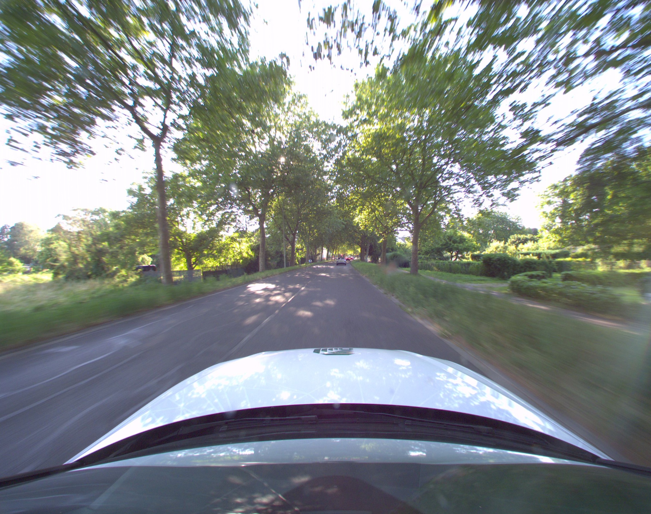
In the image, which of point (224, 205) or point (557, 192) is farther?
point (224, 205)

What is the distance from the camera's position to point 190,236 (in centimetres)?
2556

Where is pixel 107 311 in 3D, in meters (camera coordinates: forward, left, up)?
(6.42, 5.87, -1.45)

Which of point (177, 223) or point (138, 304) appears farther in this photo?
point (177, 223)

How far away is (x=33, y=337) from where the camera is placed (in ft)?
15.0

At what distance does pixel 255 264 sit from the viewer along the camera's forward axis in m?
38.7

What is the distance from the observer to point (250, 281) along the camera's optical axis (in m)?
15.3

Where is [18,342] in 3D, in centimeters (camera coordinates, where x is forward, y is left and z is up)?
(438, 559, -154)

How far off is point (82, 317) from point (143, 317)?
1.48 m

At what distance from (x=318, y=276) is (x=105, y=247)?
21970mm

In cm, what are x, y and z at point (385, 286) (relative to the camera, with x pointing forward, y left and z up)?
(1093, -250, -138)

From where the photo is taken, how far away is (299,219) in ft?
116

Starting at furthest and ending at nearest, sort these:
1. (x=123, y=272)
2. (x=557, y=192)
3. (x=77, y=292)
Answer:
(x=123, y=272), (x=77, y=292), (x=557, y=192)

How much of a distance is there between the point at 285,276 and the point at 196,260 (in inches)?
622

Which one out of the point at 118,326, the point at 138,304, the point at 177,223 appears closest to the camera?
the point at 118,326

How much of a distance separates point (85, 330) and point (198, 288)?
499cm

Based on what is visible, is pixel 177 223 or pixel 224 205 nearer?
pixel 224 205

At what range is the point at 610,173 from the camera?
909cm

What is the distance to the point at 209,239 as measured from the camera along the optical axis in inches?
1043

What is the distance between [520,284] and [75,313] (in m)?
19.9

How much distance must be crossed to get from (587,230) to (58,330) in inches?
685

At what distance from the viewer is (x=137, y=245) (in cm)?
2250

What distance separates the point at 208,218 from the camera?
19.4 metres
